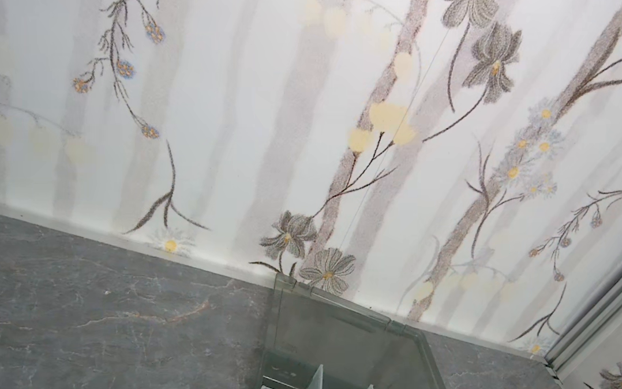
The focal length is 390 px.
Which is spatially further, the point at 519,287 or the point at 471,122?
the point at 519,287

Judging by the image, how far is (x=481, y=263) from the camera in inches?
30.11

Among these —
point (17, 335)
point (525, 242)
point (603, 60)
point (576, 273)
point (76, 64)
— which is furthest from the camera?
point (576, 273)

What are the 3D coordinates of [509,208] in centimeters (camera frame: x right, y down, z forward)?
(36.5, 2.6, 71.8)

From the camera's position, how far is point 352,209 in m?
0.676

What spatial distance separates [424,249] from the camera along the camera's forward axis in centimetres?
73.2

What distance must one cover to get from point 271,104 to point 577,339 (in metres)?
0.824

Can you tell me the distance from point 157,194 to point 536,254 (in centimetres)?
72.2

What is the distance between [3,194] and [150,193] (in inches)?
8.49

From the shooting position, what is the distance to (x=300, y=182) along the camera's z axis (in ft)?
2.106

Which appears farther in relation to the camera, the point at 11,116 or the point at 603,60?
the point at 603,60

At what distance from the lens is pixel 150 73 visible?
0.540 meters

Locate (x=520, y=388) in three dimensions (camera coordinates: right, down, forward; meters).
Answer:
(0.400, 0.349, 0.722)

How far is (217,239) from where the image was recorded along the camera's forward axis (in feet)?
2.179

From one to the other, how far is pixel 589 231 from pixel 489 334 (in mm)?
280

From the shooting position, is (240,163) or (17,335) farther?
(240,163)

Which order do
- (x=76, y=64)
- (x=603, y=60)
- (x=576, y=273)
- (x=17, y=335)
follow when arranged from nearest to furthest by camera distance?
(x=17, y=335) < (x=76, y=64) < (x=603, y=60) < (x=576, y=273)

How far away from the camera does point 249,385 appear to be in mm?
484

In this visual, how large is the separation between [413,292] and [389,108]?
35.9 cm

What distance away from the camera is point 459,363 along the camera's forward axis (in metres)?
0.709

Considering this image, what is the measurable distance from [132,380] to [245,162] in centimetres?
32.6

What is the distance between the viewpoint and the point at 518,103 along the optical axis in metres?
0.633

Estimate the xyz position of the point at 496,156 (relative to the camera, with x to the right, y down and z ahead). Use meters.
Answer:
(0.315, -0.058, 0.670)
